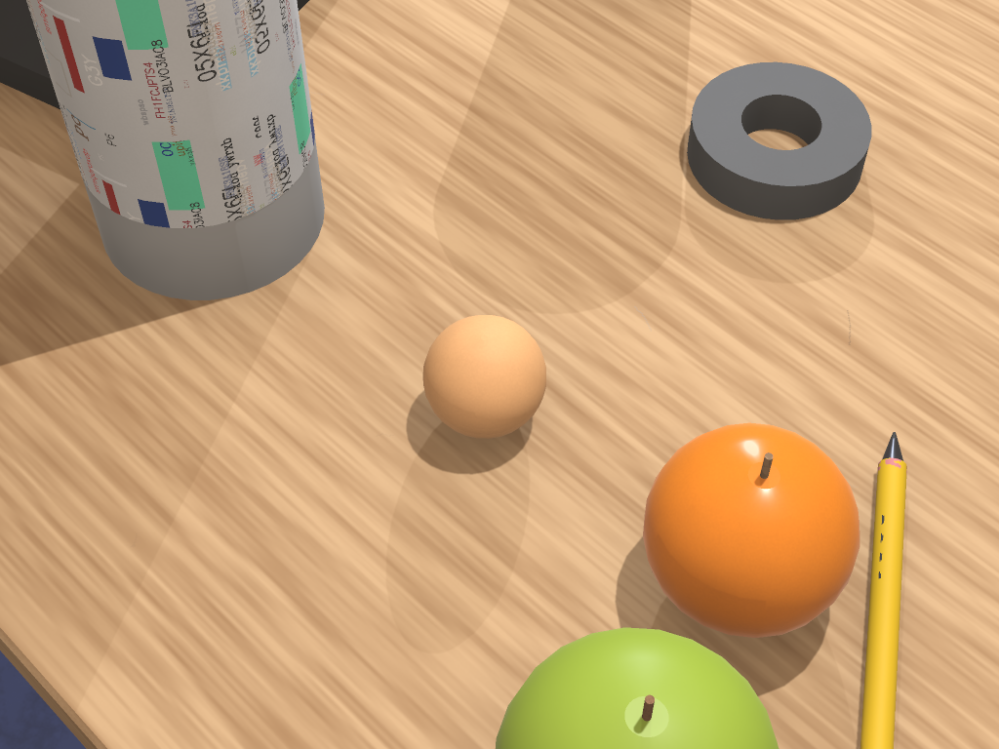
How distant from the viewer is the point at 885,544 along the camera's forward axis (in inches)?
19.26

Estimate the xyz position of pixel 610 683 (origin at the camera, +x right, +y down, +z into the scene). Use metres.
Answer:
(0.029, 0.081, 0.392)

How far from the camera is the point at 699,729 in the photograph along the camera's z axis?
0.384 meters

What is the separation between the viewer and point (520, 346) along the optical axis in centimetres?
50.2

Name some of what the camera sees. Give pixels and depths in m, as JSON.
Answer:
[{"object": "ball", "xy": [485, 376], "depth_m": 0.495}]

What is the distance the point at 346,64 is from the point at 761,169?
0.188m

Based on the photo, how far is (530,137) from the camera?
61.8 cm

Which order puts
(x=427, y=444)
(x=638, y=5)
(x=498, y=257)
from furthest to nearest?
(x=638, y=5)
(x=498, y=257)
(x=427, y=444)

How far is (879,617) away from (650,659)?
0.363 ft

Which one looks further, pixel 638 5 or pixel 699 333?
pixel 638 5

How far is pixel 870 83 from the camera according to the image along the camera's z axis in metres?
0.638

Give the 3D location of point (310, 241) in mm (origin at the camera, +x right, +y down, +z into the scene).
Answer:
(-73, -52, 578)

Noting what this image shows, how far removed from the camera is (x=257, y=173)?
525 mm

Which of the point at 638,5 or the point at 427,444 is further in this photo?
the point at 638,5

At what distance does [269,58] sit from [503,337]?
0.121 meters

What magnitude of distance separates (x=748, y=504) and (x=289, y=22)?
0.728 ft

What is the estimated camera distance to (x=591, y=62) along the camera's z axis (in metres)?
0.646

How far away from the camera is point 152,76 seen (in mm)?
477
